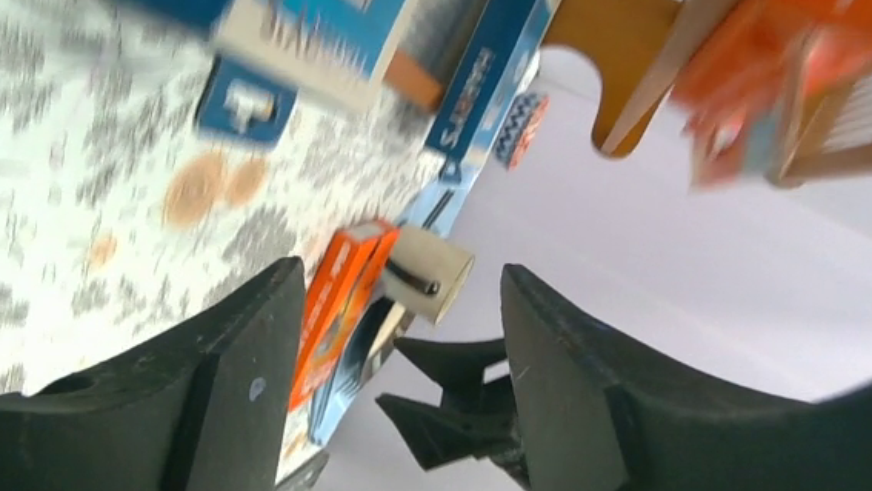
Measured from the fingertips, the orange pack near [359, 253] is 34.1 cm away.
